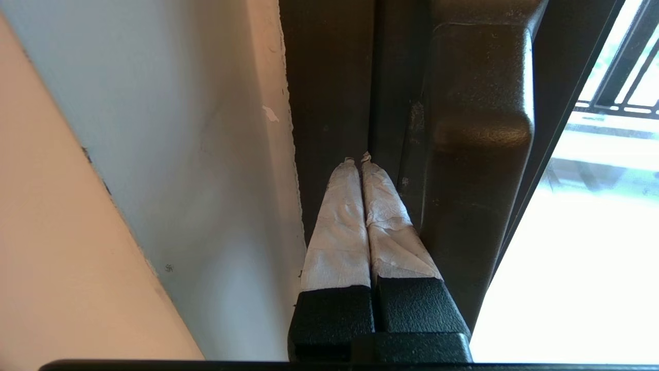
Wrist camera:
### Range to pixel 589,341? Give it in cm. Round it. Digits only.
105

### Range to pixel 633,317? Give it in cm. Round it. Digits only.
109

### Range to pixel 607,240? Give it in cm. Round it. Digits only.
130

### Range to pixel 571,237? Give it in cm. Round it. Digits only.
133

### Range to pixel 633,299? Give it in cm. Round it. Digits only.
113

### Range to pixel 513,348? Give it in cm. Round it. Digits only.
105

